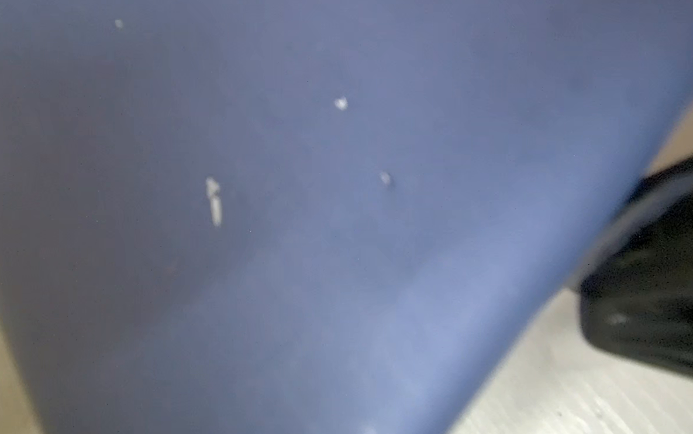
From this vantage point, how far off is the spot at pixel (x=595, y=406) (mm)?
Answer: 135 mm
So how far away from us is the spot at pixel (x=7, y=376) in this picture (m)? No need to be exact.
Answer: 0.09 m
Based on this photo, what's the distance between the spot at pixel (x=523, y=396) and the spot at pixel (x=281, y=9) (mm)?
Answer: 121 mm
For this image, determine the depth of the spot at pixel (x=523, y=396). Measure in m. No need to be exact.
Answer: 0.13 m
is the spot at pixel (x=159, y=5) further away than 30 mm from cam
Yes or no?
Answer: yes
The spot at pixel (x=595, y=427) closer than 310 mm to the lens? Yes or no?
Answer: yes
